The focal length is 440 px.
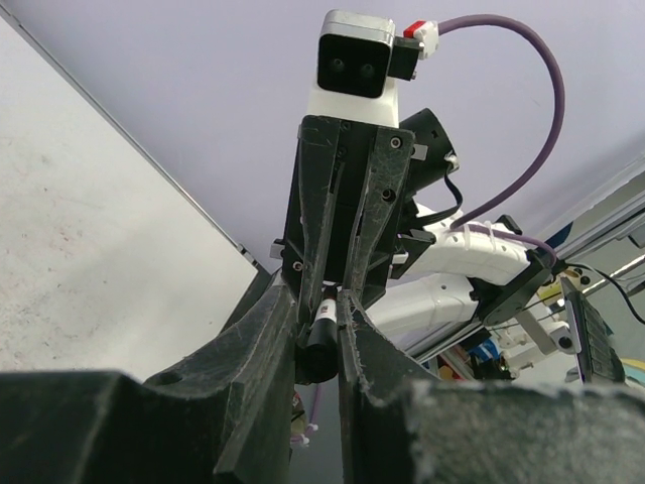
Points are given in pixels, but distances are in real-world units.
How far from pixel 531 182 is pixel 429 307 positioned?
366mm

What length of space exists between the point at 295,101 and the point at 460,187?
1.063ft

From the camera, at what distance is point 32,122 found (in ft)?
1.93

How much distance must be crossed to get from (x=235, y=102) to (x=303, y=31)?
0.545 ft

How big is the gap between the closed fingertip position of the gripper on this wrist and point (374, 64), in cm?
16.0

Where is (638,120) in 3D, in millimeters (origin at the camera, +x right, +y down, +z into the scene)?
(518, -199, 700)

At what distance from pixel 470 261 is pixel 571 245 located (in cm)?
31.3

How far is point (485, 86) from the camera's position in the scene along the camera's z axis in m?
0.70

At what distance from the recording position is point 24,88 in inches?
24.32

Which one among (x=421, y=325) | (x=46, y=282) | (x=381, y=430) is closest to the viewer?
(x=381, y=430)

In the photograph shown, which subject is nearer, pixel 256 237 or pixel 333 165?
pixel 333 165

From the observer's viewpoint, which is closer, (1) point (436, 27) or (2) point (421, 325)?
(1) point (436, 27)

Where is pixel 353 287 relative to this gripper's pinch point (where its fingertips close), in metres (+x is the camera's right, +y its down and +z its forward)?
(0.017, 0.003, 0.058)

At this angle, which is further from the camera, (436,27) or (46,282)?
(46,282)

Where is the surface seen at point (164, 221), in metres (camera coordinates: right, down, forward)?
(-0.242, -0.032, 0.673)

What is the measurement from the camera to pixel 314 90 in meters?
0.27

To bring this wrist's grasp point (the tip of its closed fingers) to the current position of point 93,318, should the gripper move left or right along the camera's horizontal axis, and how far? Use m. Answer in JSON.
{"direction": "left", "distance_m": 0.245}

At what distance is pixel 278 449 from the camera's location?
96 mm

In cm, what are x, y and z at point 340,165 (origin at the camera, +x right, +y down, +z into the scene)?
(1.1, -4.5, 25.9)

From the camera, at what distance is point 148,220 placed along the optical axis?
647 mm

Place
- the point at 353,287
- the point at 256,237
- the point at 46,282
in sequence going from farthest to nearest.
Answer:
the point at 256,237, the point at 46,282, the point at 353,287

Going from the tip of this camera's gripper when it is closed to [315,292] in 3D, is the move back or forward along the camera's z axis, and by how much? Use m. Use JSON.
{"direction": "forward", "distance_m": 0.056}

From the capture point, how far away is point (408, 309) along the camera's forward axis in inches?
21.34

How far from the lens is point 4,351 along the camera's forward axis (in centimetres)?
38.3

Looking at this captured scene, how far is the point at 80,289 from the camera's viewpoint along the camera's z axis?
0.48 metres

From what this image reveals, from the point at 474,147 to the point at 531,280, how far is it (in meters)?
0.31

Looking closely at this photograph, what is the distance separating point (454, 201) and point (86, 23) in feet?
2.34
